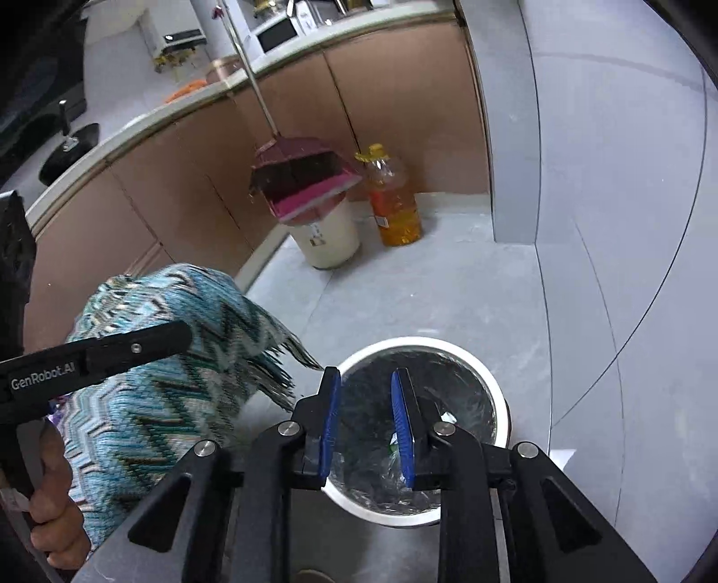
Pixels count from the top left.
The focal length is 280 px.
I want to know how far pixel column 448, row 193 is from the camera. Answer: 0.94 m or so.
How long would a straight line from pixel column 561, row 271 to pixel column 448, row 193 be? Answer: About 0.58 m apart.
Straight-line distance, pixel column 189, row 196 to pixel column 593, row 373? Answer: It's about 1.13 m.
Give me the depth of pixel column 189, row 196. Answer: Looks like 0.75 m.
